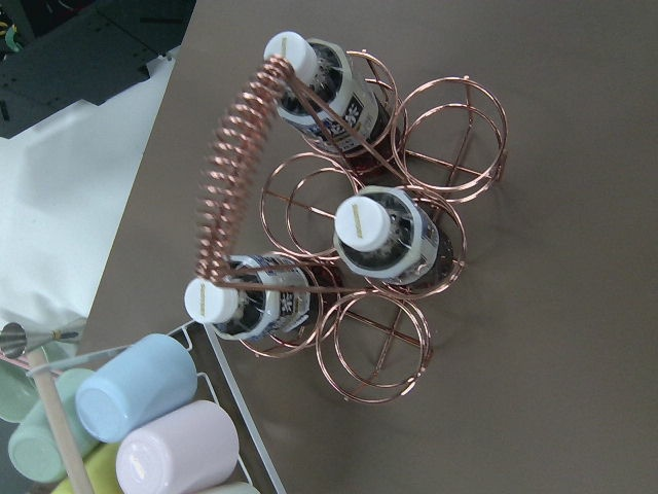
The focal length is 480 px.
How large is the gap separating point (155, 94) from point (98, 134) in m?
0.114

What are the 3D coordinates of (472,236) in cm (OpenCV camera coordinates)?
(13.7, -1.3, 46.0)

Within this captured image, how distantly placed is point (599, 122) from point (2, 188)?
85.1 cm

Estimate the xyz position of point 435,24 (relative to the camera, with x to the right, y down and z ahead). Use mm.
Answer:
(107, -227, 481)

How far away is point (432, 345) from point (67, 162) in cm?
61.9

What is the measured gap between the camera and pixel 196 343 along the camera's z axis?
536 mm

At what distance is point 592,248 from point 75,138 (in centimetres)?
71.9

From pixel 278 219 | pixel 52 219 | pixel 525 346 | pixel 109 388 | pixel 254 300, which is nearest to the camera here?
pixel 254 300

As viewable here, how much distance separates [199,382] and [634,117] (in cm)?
50.3

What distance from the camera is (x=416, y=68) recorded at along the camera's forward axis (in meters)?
0.484

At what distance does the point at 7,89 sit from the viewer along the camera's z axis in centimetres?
63.0

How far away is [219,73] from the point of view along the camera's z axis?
0.551 meters

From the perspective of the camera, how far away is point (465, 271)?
0.460 meters

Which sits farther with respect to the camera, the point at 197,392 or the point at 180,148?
the point at 180,148

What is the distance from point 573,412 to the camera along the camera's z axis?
42.6 cm

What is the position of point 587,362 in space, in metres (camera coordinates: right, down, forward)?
(0.230, 0.101, 0.425)

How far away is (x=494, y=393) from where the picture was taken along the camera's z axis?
0.447 metres

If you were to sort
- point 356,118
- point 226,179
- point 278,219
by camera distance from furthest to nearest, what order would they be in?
1. point 278,219
2. point 356,118
3. point 226,179

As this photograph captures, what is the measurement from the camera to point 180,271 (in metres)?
0.553

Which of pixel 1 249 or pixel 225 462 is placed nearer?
pixel 225 462

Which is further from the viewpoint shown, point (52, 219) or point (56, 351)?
point (52, 219)

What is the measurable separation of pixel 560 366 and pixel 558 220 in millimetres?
132

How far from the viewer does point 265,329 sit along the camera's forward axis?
329 mm
